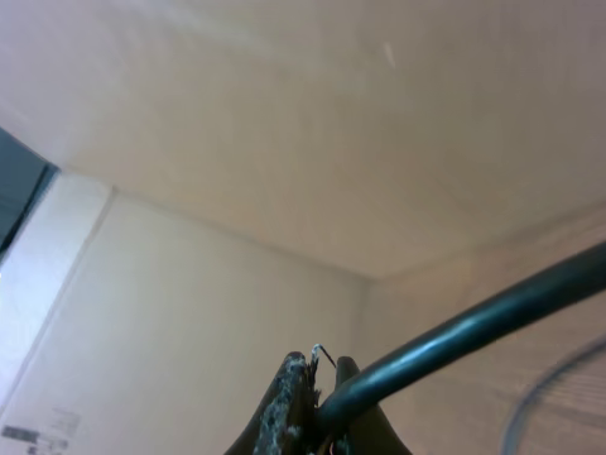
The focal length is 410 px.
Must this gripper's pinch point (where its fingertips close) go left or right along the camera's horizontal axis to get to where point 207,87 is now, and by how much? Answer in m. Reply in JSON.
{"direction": "left", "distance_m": 0.087}

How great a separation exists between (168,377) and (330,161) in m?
0.738

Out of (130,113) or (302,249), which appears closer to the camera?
(130,113)

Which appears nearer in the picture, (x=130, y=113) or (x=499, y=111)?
(x=499, y=111)

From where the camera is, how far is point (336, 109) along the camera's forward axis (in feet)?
1.044

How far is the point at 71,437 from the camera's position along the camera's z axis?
0.879 meters

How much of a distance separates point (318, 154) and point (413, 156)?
0.320 feet

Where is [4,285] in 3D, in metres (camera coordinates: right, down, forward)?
(-0.652, 0.126, 0.936)

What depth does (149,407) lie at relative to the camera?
2.993 feet

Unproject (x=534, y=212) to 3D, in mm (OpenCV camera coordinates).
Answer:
(215, -13, 364)

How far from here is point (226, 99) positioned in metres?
0.361

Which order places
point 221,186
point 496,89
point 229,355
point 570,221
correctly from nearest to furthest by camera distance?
1. point 496,89
2. point 570,221
3. point 221,186
4. point 229,355

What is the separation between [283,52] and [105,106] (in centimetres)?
28.2

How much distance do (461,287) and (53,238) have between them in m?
0.896

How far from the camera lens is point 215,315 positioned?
0.985 meters

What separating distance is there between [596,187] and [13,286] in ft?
3.556

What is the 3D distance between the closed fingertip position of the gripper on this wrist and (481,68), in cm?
21.0

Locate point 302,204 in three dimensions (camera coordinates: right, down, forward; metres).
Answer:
(0.000, -0.032, 0.559)

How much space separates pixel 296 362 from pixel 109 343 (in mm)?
978

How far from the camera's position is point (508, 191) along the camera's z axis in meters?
0.344

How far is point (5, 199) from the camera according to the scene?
3529 millimetres

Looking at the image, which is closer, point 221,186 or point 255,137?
point 255,137

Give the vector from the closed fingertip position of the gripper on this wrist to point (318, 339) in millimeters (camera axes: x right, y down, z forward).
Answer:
(34, 240, 911)

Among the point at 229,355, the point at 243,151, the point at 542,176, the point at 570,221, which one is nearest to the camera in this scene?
the point at 542,176

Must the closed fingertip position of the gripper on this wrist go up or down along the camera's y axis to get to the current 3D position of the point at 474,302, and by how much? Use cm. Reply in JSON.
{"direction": "down", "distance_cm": 5.7}

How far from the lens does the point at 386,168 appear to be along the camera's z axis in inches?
15.02

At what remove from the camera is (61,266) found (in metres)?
0.959
